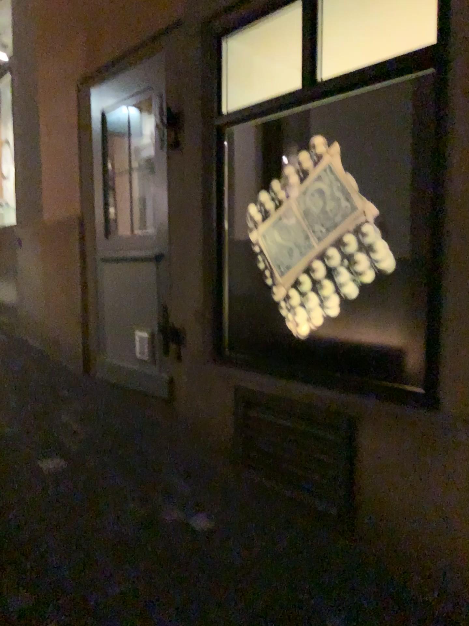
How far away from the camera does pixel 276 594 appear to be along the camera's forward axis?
1.74 metres

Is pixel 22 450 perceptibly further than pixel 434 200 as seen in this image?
Yes

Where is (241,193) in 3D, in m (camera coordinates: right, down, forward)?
(0.04, -0.55, 2.52)

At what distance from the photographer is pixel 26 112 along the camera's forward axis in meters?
4.35

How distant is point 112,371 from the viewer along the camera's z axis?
346 cm

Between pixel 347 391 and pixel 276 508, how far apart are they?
606mm

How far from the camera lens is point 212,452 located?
8.52ft

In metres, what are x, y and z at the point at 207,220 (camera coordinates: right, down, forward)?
(-0.13, -0.43, 2.62)

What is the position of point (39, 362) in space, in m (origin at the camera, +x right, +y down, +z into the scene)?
(-1.50, 0.43, 4.02)

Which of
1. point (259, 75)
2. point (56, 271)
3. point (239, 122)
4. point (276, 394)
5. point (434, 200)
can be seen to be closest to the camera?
point (434, 200)

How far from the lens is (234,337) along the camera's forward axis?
104 inches

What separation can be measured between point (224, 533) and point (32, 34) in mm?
4016

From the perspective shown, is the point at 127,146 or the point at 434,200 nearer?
the point at 434,200

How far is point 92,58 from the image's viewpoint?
341cm

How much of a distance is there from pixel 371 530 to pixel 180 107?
2.19m

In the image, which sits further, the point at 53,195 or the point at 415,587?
the point at 53,195

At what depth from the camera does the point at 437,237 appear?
1.74 meters

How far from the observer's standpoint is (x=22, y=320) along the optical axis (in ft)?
15.6

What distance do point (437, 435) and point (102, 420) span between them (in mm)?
1965

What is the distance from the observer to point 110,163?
3.40m

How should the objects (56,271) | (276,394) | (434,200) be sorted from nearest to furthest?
(434,200)
(276,394)
(56,271)

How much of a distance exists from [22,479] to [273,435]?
1.17m

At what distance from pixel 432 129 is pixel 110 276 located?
2.30 m
